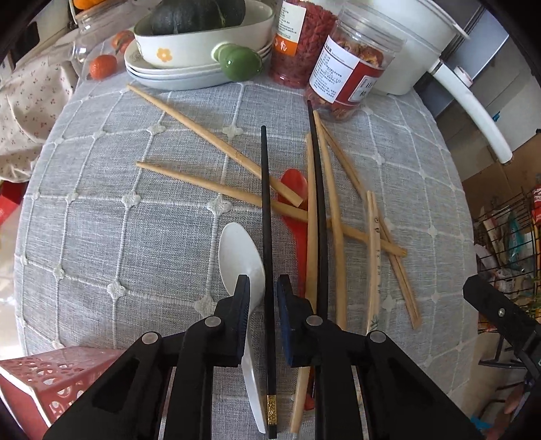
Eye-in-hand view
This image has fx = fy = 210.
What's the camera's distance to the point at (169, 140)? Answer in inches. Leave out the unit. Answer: 6.2
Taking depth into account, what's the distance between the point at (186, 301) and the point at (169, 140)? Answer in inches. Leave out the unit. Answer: 5.3
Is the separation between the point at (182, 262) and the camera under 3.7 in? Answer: no
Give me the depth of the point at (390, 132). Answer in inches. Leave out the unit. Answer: 8.0
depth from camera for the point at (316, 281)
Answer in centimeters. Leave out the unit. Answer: 13.2
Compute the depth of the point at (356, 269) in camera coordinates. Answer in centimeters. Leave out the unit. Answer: 15.3
